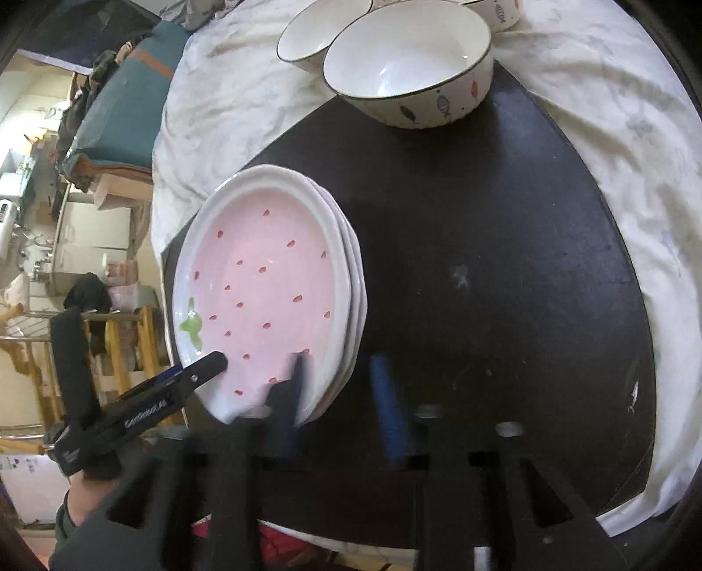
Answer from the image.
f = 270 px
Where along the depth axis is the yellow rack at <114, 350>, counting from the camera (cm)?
about 117.0 cm
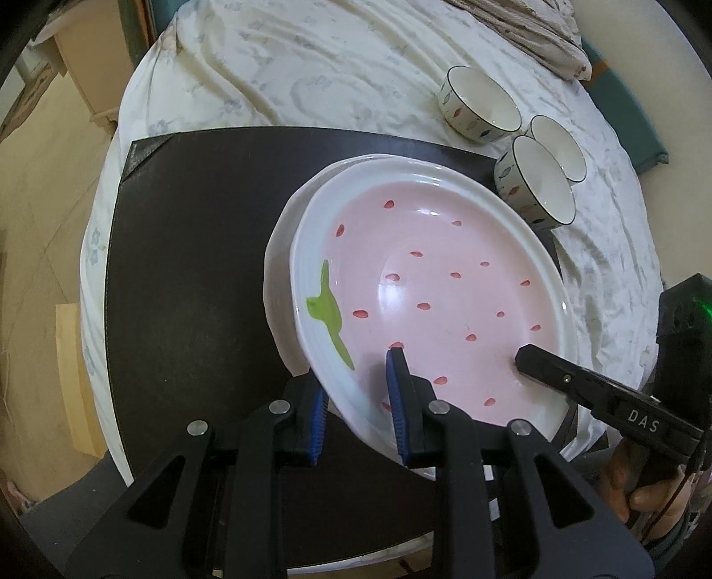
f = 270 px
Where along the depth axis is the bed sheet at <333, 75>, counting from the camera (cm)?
about 24.6 cm
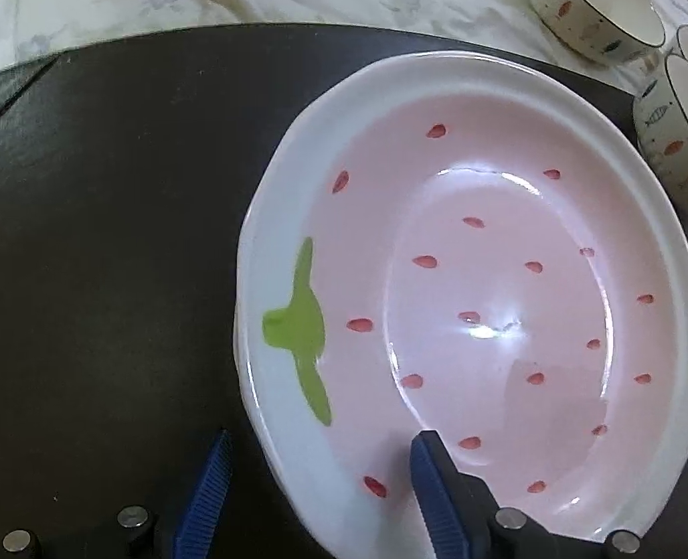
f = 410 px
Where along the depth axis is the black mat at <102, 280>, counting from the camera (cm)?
about 13.4 cm
